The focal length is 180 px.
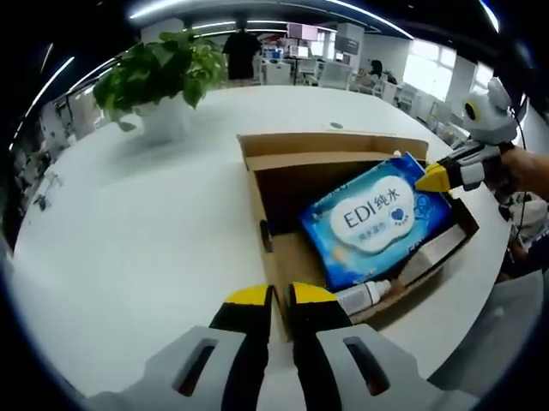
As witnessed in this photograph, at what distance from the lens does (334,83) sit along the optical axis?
212.7 centimetres

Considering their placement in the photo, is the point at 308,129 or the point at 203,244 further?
the point at 308,129

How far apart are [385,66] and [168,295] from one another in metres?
6.020

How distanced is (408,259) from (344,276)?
0.081 m

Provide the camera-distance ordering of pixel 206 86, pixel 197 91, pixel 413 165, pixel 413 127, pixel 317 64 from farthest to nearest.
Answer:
pixel 317 64 → pixel 413 127 → pixel 206 86 → pixel 197 91 → pixel 413 165

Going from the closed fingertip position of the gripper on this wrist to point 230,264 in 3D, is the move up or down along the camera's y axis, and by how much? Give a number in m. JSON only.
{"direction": "down", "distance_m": 0.021}

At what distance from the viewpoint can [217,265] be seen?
0.199 metres

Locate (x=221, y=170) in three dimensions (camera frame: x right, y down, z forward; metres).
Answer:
(-0.109, -0.061, 0.316)

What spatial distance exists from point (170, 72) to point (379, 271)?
0.485m

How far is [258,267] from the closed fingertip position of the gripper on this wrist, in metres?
0.084

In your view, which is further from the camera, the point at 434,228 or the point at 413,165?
the point at 413,165

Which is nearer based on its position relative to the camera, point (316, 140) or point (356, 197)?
point (356, 197)

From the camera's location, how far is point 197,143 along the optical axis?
38.4 cm

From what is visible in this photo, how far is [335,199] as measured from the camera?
209 mm

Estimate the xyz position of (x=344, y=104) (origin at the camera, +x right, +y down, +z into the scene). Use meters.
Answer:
(0.282, -0.445, 0.684)

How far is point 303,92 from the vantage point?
0.751 metres

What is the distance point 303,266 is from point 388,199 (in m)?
0.125

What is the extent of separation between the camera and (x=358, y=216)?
18.8 cm

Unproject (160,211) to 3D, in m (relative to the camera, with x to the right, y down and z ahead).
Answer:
(-0.194, 0.011, 0.247)

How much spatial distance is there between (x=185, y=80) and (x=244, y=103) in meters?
0.367

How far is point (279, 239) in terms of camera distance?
0.226 m

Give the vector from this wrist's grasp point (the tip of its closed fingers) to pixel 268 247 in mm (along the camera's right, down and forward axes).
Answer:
(-7, -18, 10)

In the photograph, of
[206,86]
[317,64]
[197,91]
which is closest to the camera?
[197,91]

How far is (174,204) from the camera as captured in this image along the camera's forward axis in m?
0.257

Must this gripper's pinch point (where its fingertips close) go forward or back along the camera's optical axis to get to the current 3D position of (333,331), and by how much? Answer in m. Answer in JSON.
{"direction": "back", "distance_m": 0.071}

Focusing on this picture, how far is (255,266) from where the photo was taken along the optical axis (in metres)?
0.202

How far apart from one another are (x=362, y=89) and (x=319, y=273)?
11.217 feet
